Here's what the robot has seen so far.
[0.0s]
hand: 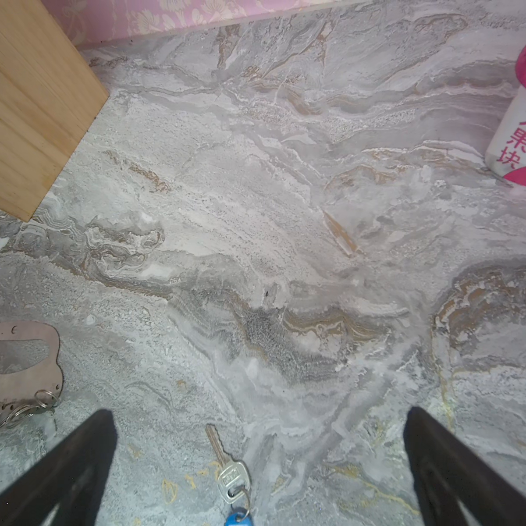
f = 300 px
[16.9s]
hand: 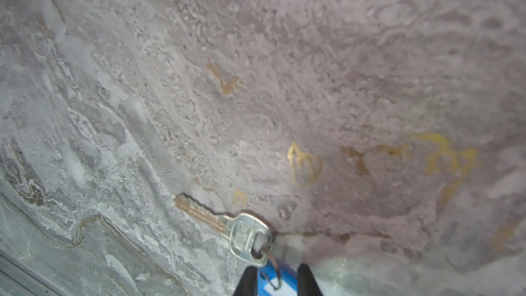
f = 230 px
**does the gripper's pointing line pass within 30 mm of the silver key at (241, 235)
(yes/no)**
yes

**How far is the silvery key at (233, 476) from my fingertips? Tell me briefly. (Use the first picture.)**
I estimate 175 mm.

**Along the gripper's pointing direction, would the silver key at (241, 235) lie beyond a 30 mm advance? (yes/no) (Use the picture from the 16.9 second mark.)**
no

